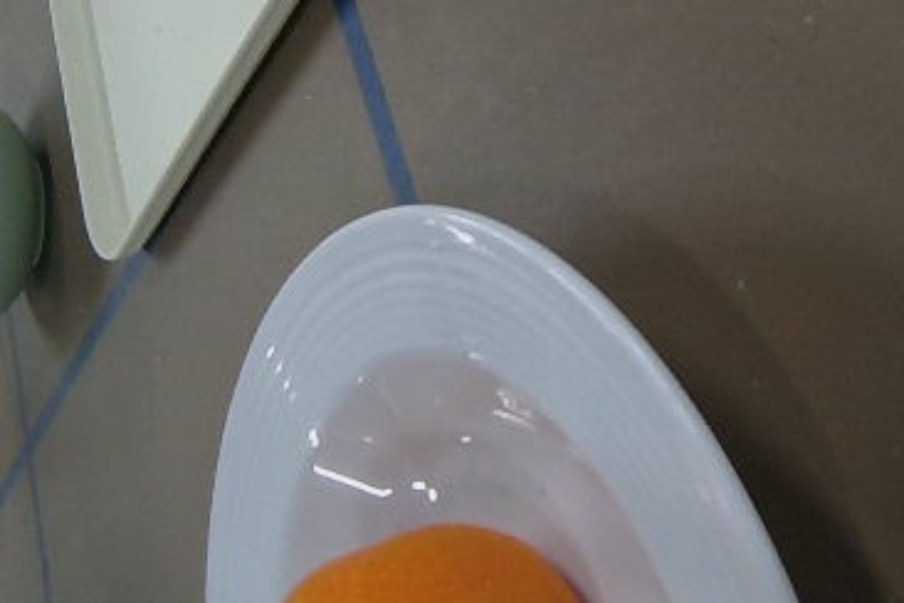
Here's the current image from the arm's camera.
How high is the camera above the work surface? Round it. 6 inches
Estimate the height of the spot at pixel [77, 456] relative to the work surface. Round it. 0 inches
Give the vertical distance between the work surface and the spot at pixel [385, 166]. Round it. 0 inches
